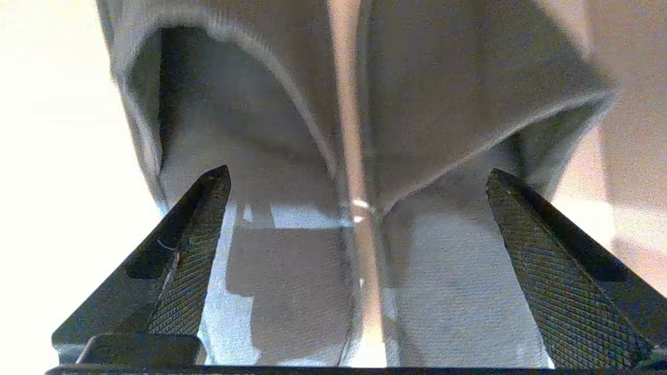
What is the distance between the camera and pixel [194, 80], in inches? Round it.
Looks like 6 in.
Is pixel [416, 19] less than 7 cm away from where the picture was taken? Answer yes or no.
no
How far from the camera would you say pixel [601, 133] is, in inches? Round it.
Maybe 8 in.
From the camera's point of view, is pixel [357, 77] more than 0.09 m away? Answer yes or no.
yes
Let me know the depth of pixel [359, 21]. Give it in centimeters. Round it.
Around 18 cm.
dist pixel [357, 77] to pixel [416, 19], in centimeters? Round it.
Around 4 cm, point to point.
